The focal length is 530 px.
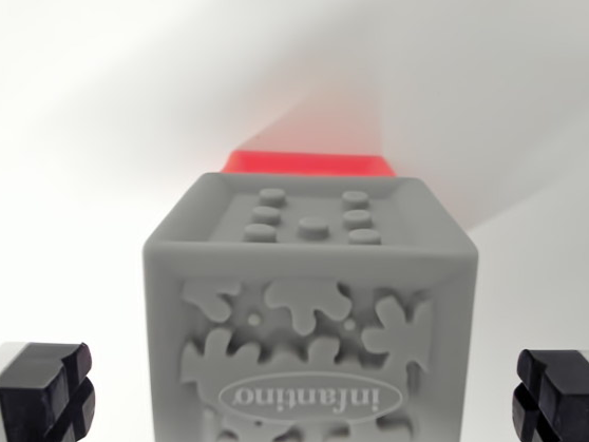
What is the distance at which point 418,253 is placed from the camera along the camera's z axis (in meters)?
0.086

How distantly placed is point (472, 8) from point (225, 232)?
12.0 cm

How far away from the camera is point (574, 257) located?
19.3cm

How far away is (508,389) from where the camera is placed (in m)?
0.210

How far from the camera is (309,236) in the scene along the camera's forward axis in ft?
0.323

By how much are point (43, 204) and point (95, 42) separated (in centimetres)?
6.0

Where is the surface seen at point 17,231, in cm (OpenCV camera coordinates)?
(-9.9, 0.4, 19.7)

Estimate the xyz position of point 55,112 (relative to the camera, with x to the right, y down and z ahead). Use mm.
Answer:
(-80, -37, 184)

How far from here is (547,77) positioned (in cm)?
17.5

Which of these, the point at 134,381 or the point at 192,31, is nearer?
the point at 192,31

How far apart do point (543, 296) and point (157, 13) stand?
0.168 metres

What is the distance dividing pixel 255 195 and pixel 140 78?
0.266 feet

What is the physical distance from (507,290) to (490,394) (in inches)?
1.77

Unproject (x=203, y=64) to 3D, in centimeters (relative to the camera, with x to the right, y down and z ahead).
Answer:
(-3.0, -5.1, 17.8)

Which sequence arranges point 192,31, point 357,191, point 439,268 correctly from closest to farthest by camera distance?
point 439,268 → point 357,191 → point 192,31

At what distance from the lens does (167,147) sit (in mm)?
186

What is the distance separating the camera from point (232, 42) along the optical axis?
175 millimetres

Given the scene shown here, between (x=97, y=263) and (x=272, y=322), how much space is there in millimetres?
129

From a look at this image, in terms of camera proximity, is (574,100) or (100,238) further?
(100,238)

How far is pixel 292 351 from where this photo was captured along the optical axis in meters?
0.091

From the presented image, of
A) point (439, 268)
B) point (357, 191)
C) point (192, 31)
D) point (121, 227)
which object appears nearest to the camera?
point (439, 268)

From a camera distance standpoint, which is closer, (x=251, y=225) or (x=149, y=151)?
(x=251, y=225)

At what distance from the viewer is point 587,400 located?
8.9 cm
